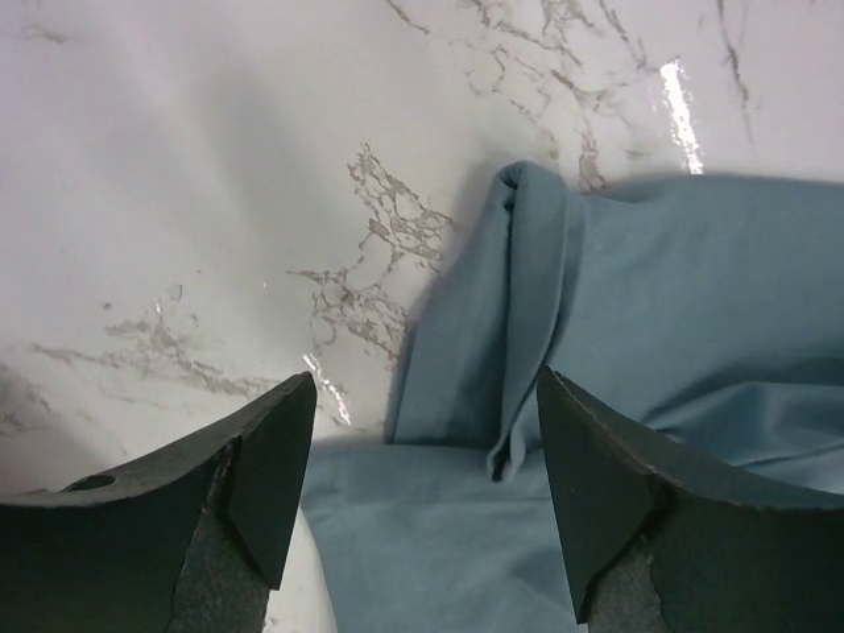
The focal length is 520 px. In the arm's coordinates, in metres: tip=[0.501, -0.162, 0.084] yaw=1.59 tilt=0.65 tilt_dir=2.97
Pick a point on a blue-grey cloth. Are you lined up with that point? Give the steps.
Blue-grey cloth: pixel (683, 297)
Spot straight below the gripper: (402, 324)
Error right in the picture ≈ 0.127 m
Error up in the picture ≈ 0.007 m
Picture right, in the arm's axes = (cos(yaw), sin(yaw)) = (cos(1.59), sin(1.59)) = (-0.019, 1.000)
Picture up, in the arm's axes = (-sin(yaw), cos(yaw)) = (-1.000, -0.019)
Move = error right × picture right + error up × picture up = 0.127 × (-0.019, 1.000) + 0.007 × (-1.000, -0.019) = (-0.009, 0.127) m
Target = tip + move = (0.501, -0.162) + (-0.009, 0.127) = (0.492, -0.035) m
Distance to move = √((-0.009)² + 0.127²) = 0.127 m
Lined up (within 0.02 m)? 0.127 ≥ 0.02, so no
